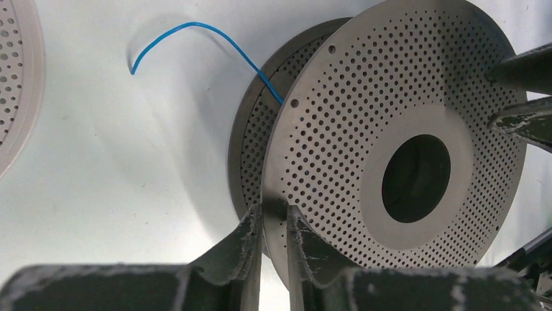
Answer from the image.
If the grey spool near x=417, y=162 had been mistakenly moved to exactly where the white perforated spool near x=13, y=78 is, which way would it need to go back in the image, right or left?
right
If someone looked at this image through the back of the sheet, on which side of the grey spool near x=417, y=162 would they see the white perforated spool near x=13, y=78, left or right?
right
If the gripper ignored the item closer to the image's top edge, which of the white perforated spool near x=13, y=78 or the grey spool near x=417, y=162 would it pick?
the grey spool
